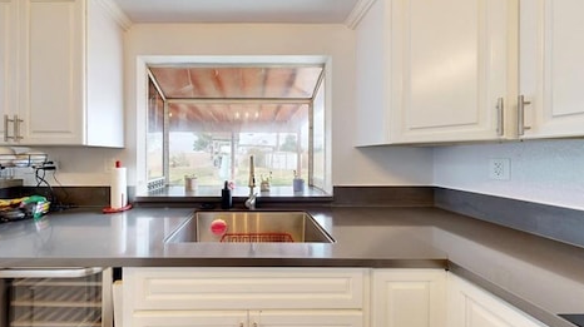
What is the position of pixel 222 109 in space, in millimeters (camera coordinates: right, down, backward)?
(-593, -448, -2222)

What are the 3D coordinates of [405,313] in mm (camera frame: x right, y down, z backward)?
(381, 526, -1078)

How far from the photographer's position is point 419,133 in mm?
1401

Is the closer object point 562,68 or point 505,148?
point 562,68

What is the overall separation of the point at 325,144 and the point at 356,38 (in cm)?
72

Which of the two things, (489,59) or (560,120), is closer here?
(560,120)

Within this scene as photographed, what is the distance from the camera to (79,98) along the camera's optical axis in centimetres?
128

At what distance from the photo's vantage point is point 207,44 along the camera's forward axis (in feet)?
5.78

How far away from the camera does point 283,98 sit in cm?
231

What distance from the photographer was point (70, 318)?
0.96 meters

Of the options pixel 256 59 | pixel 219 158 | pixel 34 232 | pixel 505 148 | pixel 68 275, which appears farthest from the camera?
pixel 219 158

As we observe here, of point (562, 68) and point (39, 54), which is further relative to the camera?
point (39, 54)

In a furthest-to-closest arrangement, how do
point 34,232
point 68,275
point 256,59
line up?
1. point 256,59
2. point 34,232
3. point 68,275

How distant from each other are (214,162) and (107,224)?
103 centimetres

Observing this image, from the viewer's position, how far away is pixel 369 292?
1066 millimetres

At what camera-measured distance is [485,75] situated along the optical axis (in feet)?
3.94

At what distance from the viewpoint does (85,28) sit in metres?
1.27

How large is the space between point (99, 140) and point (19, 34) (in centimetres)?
64

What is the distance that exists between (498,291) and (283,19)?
167 cm

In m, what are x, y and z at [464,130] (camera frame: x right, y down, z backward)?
(0.68, -0.14, -1.27)

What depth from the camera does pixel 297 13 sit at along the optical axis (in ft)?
5.58

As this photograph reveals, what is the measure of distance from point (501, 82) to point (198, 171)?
1900 millimetres

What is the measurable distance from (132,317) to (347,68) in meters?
1.78
